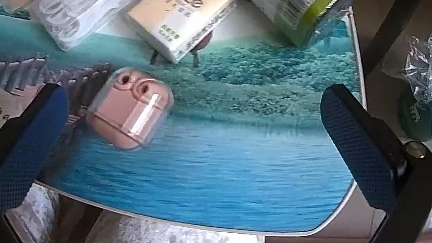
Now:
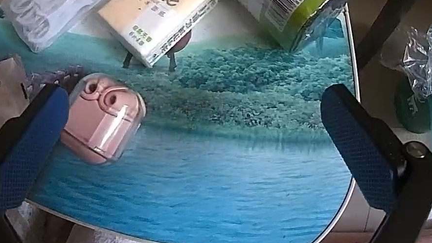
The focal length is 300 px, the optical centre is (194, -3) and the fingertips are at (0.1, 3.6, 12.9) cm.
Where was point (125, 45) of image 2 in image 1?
[153, 43]
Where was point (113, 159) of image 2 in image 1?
[143, 144]
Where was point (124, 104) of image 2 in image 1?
[154, 93]
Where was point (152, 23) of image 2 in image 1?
[179, 23]
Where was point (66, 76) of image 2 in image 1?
[95, 72]
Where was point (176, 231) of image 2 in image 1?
[202, 211]
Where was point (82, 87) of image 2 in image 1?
[115, 79]
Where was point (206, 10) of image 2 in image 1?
[225, 13]
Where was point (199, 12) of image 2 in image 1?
[220, 14]
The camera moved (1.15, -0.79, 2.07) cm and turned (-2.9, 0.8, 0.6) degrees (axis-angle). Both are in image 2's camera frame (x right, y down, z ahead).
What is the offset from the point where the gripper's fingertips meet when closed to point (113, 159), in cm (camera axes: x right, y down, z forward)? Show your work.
Same point in image 1: (143, 144)
Lens distortion: too large to triangulate
Depth by eye: about 12.5 cm
Right of the camera: about -3.9 cm
Down from the camera: about 7.8 cm
From the fingertips = (right, down, depth) - fingertips = (-3.9, 7.8, 12.5) - (0.1, 3.6, 12.9) = (-4.0, 4.2, -0.4) cm
Would the fingertips close on that exact spot? no
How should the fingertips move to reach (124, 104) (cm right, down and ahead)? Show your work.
Same point in image 1: (154, 93)
Lens distortion: too large to triangulate
Depth by eye: about 13.6 cm
Right of the camera: about -3.4 cm
Down from the camera: about 5.2 cm
From the fingertips = (right, down, depth) - fingertips = (-3.4, 5.2, 13.6) - (0.1, 3.6, 12.9) = (-3.5, 1.6, 0.7) cm
Would the fingertips close on that exact spot? maybe
